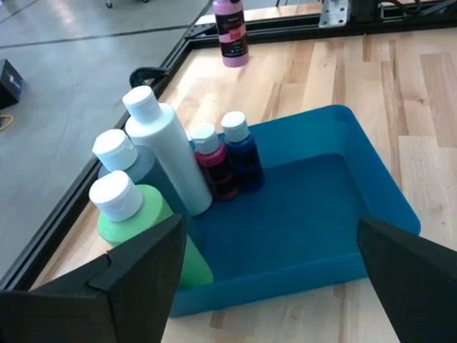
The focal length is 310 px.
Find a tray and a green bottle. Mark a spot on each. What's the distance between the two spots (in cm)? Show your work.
Tray: pixel (319, 206), depth ~ 35.0 cm
Green bottle: pixel (132, 224), depth ~ 20.6 cm
Difference across the image ~ 16.0 cm
Depth difference = 35.0 - 20.6 = 14.4 cm
Straight-line distance = sqrt(difference across the image**2 + depth difference**2) = sqrt(16.0**2 + 14.4**2) = 21.5 cm
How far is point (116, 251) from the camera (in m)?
0.077
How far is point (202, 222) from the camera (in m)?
0.369
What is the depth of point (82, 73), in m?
2.860
